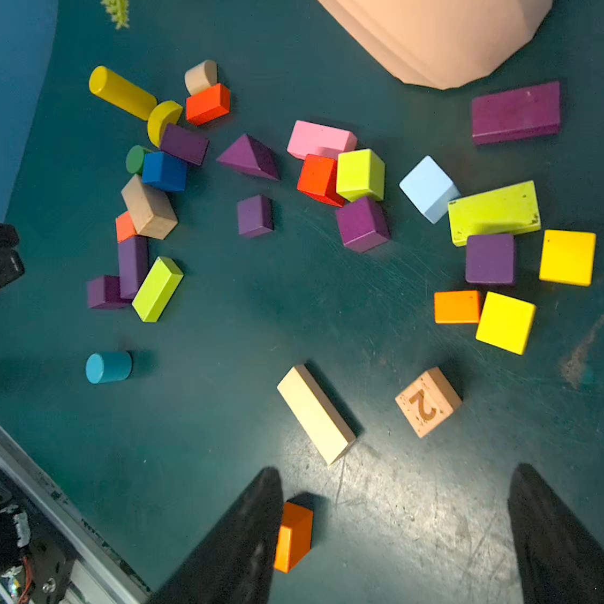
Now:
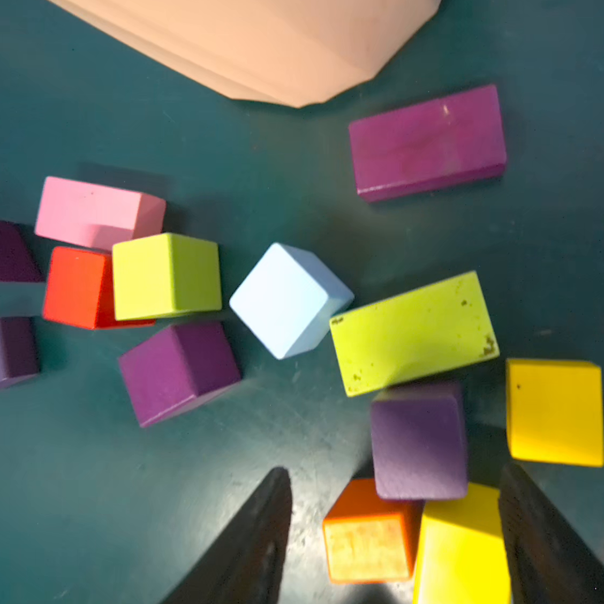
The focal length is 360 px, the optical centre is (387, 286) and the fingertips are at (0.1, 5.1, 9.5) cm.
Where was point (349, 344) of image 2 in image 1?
[458, 215]
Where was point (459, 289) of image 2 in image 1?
[522, 189]
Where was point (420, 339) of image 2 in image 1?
[497, 213]
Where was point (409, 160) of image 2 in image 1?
[504, 120]
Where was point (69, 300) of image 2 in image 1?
[312, 181]
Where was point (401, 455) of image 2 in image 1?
[480, 262]
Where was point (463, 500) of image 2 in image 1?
[510, 285]
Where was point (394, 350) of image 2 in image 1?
[482, 217]
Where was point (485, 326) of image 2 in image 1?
[534, 209]
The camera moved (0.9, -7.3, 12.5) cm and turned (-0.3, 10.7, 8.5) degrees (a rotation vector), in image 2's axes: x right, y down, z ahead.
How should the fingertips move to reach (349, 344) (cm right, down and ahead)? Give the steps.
In image 1: (458, 215)
Lens distortion: small, but non-square pixels can throw off triangulation
Depth ~ 14.0 cm
Right of the camera ~ -1.4 cm
Down from the camera ~ 2.1 cm
From the fingertips = (right, down, depth) - fingertips = (-1.4, 2.1, 14.0) - (0.1, 5.1, 9.5) = (-1.5, -3.0, 4.5) cm
Would the fingertips close on that exact spot? no
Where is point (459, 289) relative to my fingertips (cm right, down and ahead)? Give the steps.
In image 1: (522, 189)
Lens distortion: small, but non-square pixels can throw off triangulation
Depth ~ 13.0 cm
Right of the camera = (x - centre x) * depth / focal length = (459 - 387) * 13.0 / 360 = 2.6 cm
Down from the camera = (y - centre y) * depth / focal length = (289 - 286) * 13.0 / 360 = 0.1 cm
From the fingertips = (right, down, depth) - fingertips = (2.6, 0.1, 13.0) - (0.1, 5.1, 9.5) = (2.5, -5.0, 3.5) cm
Would the fingertips close on that exact spot? no
